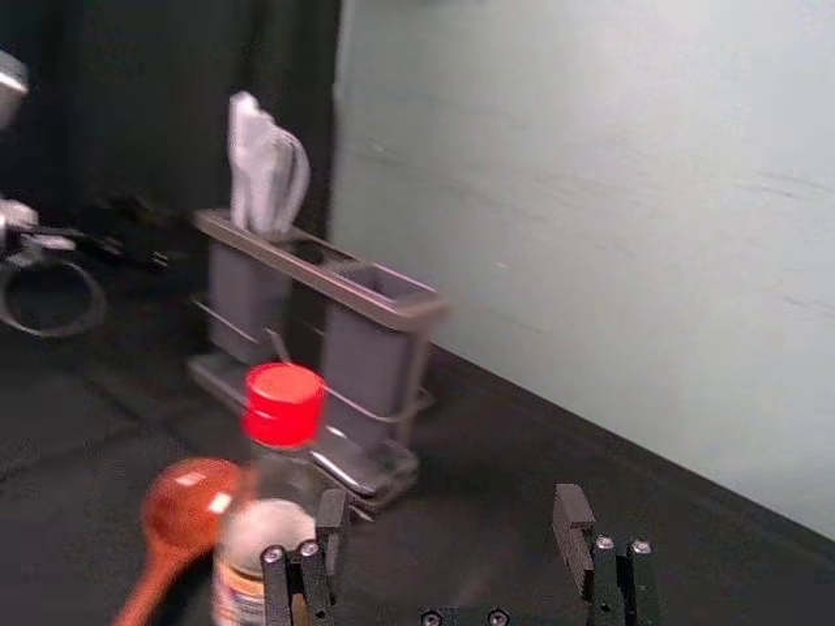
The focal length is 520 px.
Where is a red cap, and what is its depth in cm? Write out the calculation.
Position in the image: (285, 394)
Edge pixels: (281, 447), (287, 365)
Apparent span = √((287 − 281)² + (447 − 365)²) = 82 px
True span ≈ 3.4 cm
Depth = focal length × true span / apparent span = 520 × 3.4 / 82 = 21.6 cm
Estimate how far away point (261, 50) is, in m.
0.924
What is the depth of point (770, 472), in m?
0.727
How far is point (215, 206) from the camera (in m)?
1.016
